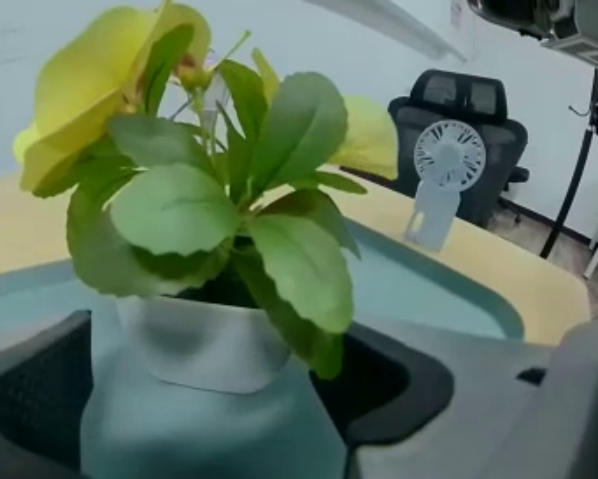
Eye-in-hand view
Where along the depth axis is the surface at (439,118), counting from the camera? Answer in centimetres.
101.4 centimetres
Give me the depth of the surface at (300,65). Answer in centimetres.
121.6 centimetres
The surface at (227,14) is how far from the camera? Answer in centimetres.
82.1 centimetres
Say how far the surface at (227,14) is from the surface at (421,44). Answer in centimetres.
199.5 centimetres
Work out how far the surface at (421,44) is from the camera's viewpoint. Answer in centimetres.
201.6 centimetres
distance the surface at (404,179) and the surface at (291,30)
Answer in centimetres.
87.1 centimetres
